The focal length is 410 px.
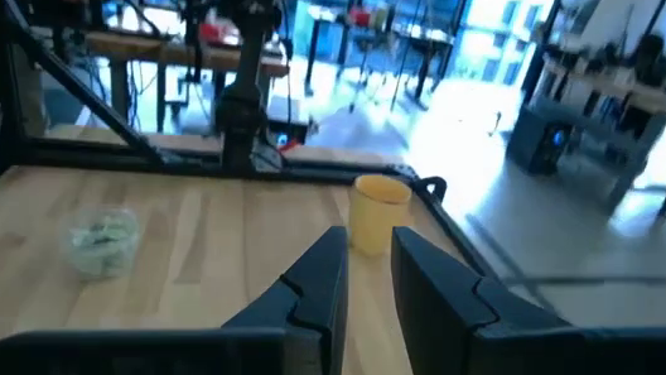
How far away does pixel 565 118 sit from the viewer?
3.345m

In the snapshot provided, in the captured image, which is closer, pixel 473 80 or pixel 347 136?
pixel 347 136

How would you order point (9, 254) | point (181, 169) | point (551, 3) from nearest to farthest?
point (9, 254)
point (181, 169)
point (551, 3)

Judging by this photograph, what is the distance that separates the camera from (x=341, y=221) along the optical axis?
70.7 cm

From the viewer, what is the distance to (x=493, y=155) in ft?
12.419

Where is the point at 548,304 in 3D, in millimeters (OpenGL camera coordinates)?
(1055, -574, -2001)

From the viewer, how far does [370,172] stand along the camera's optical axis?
0.870 m

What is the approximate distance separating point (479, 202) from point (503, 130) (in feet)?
5.359

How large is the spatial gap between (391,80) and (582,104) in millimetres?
1897

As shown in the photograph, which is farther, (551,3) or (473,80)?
(473,80)

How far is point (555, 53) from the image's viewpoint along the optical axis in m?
3.702

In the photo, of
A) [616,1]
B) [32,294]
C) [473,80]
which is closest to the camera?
[32,294]

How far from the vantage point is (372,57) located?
4.435 meters

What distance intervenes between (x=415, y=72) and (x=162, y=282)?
14.426 feet

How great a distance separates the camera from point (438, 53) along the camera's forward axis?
4424 mm

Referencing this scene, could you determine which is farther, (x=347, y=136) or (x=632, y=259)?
(x=347, y=136)

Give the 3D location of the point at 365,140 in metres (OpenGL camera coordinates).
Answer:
(0.273, 0.398, -3.483)

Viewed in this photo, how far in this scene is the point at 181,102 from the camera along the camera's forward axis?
2805mm

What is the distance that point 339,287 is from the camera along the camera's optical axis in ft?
0.241

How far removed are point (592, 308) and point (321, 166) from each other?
74.45 inches

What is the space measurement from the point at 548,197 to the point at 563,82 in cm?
122.4

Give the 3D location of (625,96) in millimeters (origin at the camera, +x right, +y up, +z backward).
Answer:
(2186, 680, -2999)

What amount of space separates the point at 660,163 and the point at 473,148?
1.555 m
